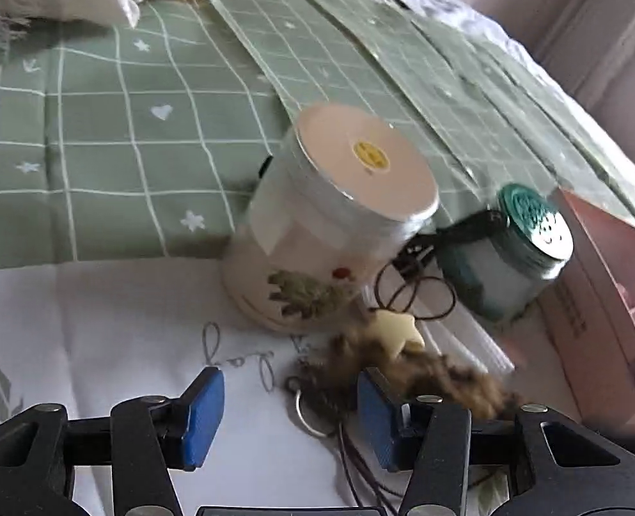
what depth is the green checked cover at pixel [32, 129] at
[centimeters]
25.3
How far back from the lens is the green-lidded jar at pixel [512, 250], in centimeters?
28.1
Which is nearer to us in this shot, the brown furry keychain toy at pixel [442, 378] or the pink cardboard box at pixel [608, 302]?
brown furry keychain toy
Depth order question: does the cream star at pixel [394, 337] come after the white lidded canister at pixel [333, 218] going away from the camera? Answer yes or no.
yes
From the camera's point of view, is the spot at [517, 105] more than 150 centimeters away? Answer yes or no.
no
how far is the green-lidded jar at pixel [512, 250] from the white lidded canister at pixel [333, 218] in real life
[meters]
0.146
